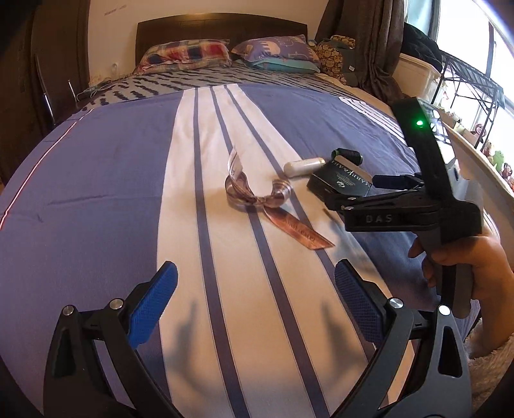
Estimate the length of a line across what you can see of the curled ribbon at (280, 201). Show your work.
Actual span ≈ 4.1 cm
Endpoints: (269, 219), (290, 185)
Span in the image = √((290 - 269)² + (219 - 185)²) = 40 px
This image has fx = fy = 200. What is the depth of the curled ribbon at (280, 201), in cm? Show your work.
Depth = focal length × actual span / span in the image = 200 × 4.1 / 40 = 20.5 cm
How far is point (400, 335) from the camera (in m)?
0.044
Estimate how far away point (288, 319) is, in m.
0.132
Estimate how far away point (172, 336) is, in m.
0.113
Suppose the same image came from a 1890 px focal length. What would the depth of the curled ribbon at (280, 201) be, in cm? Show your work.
Depth = focal length × actual span / span in the image = 1890 × 4.1 / 40 = 193.7 cm
